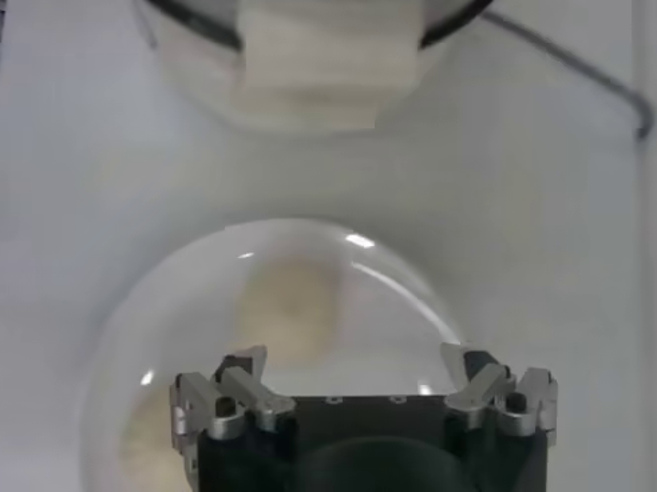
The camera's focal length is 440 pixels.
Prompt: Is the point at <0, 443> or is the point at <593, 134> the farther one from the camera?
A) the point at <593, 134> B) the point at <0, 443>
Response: A

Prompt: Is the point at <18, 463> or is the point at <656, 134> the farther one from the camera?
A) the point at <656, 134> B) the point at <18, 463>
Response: A

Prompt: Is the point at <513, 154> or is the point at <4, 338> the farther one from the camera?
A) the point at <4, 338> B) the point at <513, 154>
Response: B

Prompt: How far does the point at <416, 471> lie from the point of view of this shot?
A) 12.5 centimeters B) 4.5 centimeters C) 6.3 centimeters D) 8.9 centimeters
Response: A

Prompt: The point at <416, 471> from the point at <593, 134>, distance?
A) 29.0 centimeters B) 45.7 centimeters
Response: B

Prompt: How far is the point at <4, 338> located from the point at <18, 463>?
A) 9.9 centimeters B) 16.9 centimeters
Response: A

